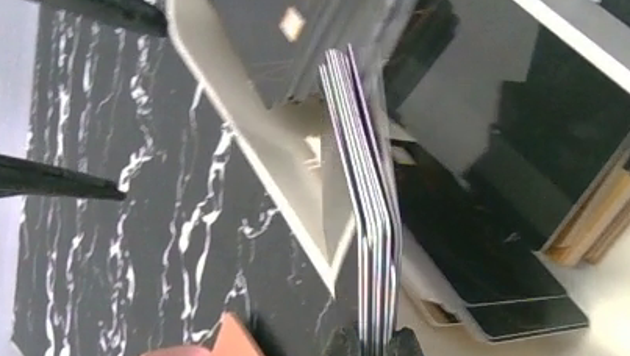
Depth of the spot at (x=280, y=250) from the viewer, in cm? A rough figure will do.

I'd say 36 cm.

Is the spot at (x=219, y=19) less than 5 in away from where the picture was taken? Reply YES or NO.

NO

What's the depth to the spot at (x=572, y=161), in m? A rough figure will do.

It's roughly 0.19 m from the lens.

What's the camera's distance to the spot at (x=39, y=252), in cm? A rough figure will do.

68 cm or so.

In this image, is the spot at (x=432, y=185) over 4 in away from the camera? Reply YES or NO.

YES

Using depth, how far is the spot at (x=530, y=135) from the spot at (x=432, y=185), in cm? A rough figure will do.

My estimate is 4 cm.

